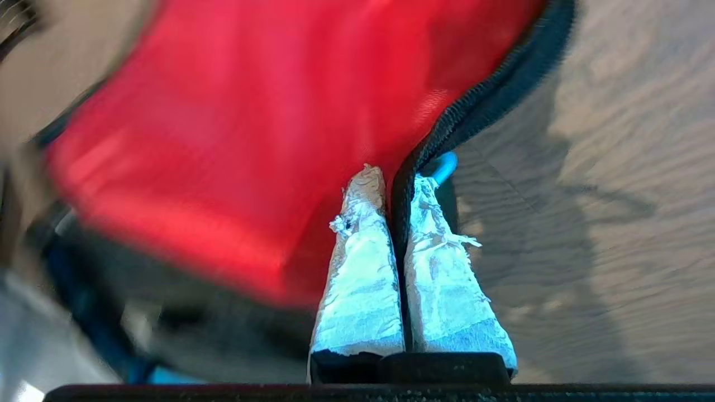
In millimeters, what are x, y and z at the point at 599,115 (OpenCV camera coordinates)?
(174, -64, 260)

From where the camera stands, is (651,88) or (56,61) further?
(56,61)

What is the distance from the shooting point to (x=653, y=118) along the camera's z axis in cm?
25.3

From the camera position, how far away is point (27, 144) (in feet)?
1.43

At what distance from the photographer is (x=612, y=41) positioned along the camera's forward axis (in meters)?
0.24

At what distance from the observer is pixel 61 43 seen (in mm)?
352

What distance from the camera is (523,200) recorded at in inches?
12.16

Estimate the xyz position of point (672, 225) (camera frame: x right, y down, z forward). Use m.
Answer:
(0.250, 0.017, 0.287)

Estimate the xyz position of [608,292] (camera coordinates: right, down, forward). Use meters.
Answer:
(0.230, 0.083, 0.333)

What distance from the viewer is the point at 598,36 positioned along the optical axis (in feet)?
0.78

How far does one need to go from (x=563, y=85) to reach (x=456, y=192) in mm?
114

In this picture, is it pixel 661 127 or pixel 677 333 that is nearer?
pixel 661 127

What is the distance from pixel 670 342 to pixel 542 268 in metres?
0.15

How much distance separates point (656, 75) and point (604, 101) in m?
0.03

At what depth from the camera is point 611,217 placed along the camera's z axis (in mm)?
296

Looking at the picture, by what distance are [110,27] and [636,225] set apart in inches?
19.22

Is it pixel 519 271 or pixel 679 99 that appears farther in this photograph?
pixel 519 271

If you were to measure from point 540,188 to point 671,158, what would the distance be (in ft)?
0.29

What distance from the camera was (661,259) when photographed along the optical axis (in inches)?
11.98

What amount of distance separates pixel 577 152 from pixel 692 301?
0.18 meters

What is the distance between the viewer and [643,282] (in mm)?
319
